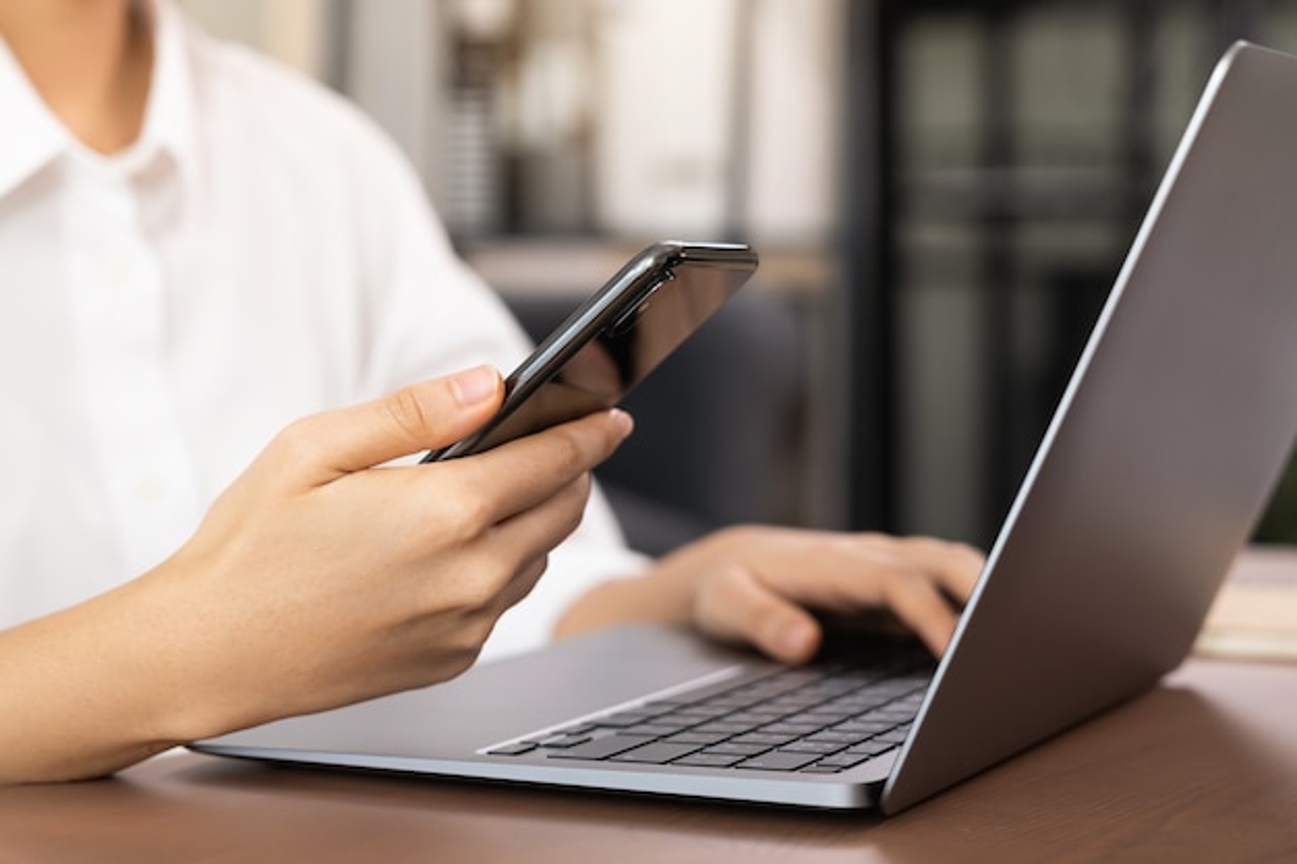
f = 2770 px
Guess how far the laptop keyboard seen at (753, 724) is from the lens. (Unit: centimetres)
103.7cm

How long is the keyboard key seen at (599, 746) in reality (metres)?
0.038m

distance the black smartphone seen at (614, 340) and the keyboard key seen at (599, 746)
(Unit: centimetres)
15.0cm

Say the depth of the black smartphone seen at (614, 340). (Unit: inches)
37.6in

